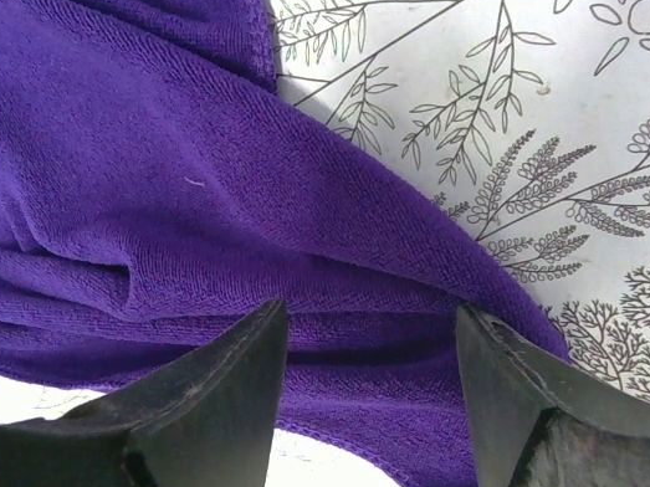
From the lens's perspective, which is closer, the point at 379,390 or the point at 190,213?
the point at 379,390

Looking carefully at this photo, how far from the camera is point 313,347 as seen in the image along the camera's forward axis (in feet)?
0.558

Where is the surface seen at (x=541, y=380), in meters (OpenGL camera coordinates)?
(0.036, -0.023, -0.085)

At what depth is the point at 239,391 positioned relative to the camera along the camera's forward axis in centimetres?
9.8

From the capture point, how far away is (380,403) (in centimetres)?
16.6

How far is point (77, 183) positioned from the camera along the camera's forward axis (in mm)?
204

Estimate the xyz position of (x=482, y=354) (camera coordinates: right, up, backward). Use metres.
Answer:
(0.033, -0.023, -0.110)

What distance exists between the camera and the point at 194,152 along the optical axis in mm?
169

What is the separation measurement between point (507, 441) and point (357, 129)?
0.091m

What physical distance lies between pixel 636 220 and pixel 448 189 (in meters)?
0.046

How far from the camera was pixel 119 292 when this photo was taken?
201 mm

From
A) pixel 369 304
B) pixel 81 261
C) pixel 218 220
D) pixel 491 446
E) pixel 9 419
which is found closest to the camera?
pixel 491 446

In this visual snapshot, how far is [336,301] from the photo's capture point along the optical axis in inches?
6.29

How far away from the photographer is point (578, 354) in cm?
13.6

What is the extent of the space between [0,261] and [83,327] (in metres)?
0.054

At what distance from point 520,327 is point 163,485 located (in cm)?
9.8

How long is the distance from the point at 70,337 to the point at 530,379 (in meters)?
0.212

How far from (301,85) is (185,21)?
0.131 feet

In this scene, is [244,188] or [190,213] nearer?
[244,188]

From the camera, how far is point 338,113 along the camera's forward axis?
0.149 meters

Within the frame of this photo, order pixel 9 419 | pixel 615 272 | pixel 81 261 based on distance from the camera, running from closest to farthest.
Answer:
1. pixel 615 272
2. pixel 81 261
3. pixel 9 419

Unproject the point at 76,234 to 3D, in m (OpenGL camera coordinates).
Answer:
(-0.090, 0.003, -0.204)

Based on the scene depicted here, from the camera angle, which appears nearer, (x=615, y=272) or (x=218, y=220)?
(x=615, y=272)
